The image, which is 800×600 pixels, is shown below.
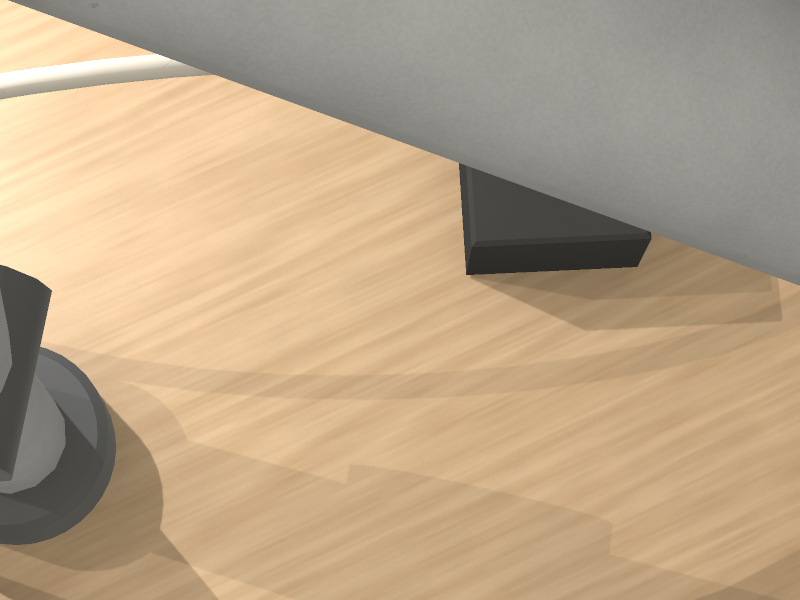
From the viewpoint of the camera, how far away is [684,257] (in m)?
0.874

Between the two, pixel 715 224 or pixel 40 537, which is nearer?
pixel 715 224

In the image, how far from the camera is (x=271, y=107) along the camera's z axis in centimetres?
88.9

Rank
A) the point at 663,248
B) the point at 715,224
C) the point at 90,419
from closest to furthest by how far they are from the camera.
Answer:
1. the point at 715,224
2. the point at 90,419
3. the point at 663,248

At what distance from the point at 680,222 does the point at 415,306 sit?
1.744 feet

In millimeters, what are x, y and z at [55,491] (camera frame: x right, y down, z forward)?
(-143, 79, 806)

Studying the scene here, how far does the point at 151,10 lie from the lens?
0.282 metres

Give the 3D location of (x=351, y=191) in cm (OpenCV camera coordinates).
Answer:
(-2.2, -4.9, 87.9)

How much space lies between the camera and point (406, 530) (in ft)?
2.756

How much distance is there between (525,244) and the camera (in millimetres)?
826

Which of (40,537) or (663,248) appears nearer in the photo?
(40,537)

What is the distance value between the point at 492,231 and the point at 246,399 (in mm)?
132

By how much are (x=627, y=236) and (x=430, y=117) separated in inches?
20.79

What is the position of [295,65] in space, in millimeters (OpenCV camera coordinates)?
(-16, -36, 295)

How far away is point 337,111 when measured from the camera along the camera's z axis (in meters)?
0.310

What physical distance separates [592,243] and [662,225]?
0.493 meters

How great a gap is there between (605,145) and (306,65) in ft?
0.175

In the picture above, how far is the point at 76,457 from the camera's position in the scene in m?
0.810

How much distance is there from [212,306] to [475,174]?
133 millimetres

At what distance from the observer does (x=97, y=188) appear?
877mm

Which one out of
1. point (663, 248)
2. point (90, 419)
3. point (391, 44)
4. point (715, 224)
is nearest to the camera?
point (391, 44)

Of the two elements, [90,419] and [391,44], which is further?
[90,419]

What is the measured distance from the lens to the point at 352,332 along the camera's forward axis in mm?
862
